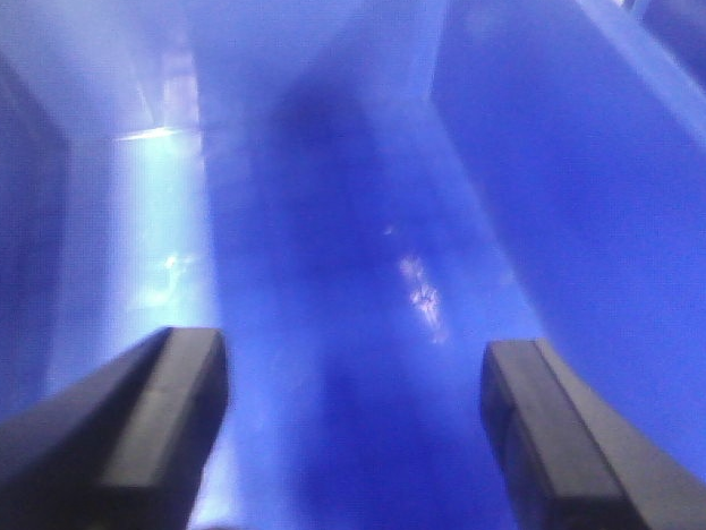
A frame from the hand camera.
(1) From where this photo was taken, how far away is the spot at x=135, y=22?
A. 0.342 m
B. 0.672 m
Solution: A.
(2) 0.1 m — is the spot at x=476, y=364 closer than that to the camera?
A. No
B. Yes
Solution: A.
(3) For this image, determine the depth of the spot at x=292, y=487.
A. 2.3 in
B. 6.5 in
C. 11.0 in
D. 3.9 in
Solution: C.
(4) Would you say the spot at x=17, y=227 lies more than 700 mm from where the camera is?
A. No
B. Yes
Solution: A.
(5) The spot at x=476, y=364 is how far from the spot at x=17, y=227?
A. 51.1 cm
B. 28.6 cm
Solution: B.
